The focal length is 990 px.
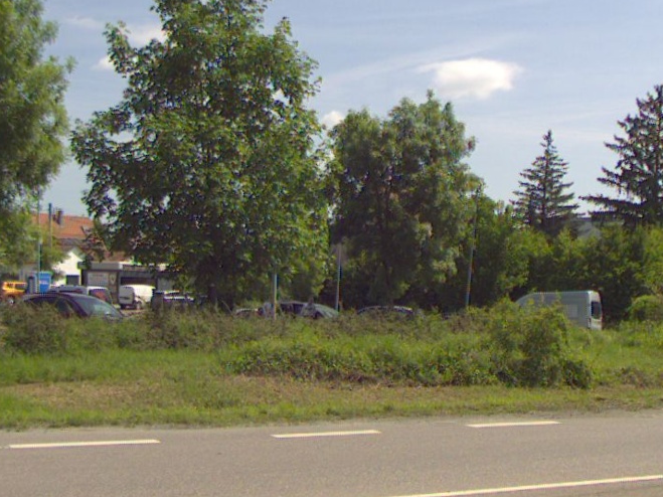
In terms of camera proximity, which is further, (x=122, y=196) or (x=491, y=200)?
(x=491, y=200)

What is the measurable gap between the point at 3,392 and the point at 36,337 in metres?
3.54

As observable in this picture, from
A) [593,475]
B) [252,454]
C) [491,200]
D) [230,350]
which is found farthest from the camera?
[491,200]

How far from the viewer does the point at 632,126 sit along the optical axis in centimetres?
7651

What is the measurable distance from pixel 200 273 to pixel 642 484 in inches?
675

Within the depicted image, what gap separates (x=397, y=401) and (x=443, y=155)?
771 inches

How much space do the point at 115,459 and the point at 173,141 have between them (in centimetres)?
1419

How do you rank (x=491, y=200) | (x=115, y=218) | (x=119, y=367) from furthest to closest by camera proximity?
(x=491, y=200) → (x=115, y=218) → (x=119, y=367)

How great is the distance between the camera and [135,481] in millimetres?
8036

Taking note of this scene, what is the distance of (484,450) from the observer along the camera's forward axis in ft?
34.3

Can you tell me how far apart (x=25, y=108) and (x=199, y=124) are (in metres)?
7.09

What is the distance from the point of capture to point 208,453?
986 centimetres

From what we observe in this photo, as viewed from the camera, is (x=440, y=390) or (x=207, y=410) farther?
(x=440, y=390)

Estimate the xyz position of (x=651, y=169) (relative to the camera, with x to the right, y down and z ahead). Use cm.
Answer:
(2346, -553, 7591)

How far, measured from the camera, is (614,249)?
186ft

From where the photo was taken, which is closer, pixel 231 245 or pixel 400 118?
pixel 231 245

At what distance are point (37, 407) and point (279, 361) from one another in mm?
6378

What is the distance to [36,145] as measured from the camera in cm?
1725

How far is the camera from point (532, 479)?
8.80 metres

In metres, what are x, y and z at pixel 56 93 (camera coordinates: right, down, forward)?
(-5.17, -2.79, 18.44)

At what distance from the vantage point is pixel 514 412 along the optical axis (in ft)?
46.3

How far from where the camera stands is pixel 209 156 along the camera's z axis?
2384 cm

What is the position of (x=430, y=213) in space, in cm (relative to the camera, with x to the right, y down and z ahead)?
(321, -109, 3336)
